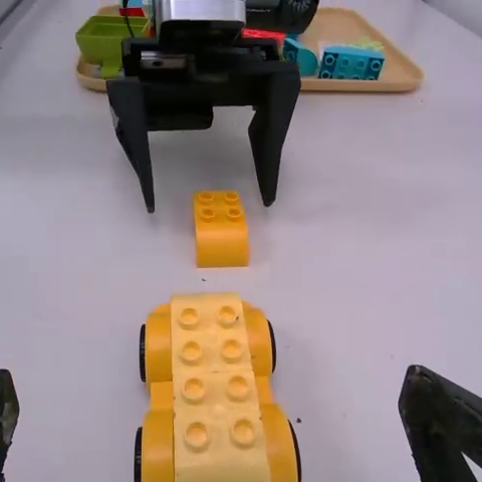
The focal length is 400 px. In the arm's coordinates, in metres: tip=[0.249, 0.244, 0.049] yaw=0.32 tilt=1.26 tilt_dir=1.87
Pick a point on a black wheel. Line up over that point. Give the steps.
Black wheel: pixel (140, 431)
Going straight down, the gripper lands at: (203, 460)
Offset right in the picture ≈ -0.024 m
Offset up in the picture ≈ 0.015 m
Picture right, in the arm's axes = (cos(yaw), sin(yaw)) = (cos(0.32), sin(0.32)) = (0.949, 0.315)
Picture up, in the arm's axes = (-sin(yaw), cos(yaw)) = (-0.315, 0.949)
Move = offset right · picture right + offset up · picture up = -0.024 · (0.949, 0.315) + 0.015 · (-0.315, 0.949) = (-0.028, 0.007) m
Target = tip + move = (0.249, 0.244) + (-0.028, 0.007) = (0.221, 0.251) m
Length of the move = √((-0.028)² + 0.007²) = 0.029 m
Lined up before the move (within 0.02 m)? 0.029 ≥ 0.02, so no
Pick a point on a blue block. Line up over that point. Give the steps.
Blue block: pixel (342, 62)
Going straight down, the gripper lands at: (203, 460)
Offset right in the picture ≈ 0.144 m
Offset up in the picture ≈ 0.381 m
Picture right, in the arm's axes = (cos(yaw), sin(yaw)) = (cos(0.32), sin(0.32)) = (0.949, 0.315)
Picture up, in the arm's axes = (-sin(yaw), cos(yaw)) = (-0.315, 0.949)
Move = offset right · picture right + offset up · picture up = 0.144 · (0.949, 0.315) + 0.381 · (-0.315, 0.949) = (0.017, 0.407) m
Target = tip + move = (0.249, 0.244) + (0.017, 0.407) = (0.266, 0.651) m
Length of the move = √(0.017² + 0.407²) = 0.407 m
Lined up before the move (within 0.02 m)? 0.407 ≥ 0.02, so no
